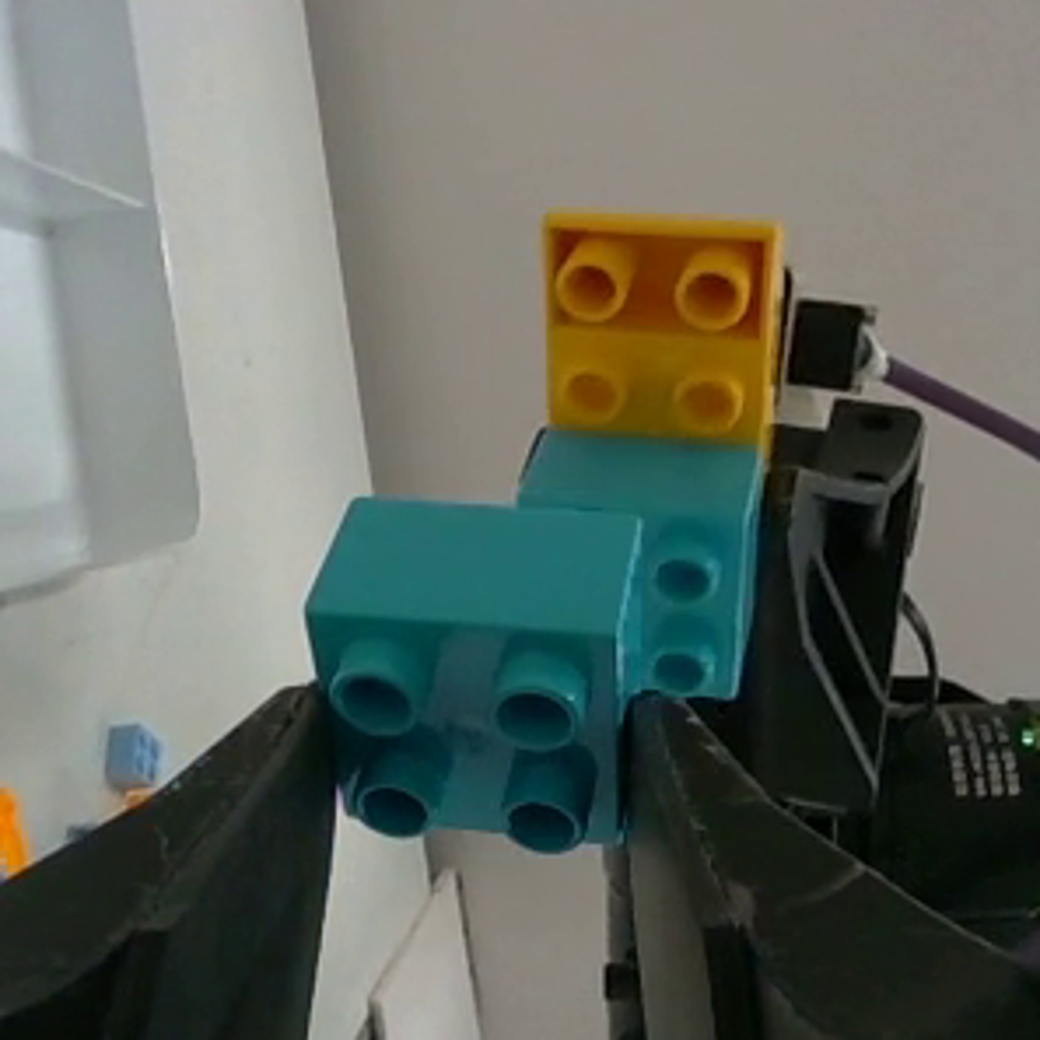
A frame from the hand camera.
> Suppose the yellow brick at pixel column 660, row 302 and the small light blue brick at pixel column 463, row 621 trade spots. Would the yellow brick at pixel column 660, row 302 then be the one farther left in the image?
Yes
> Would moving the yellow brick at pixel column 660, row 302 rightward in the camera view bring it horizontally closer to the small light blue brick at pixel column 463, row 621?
No
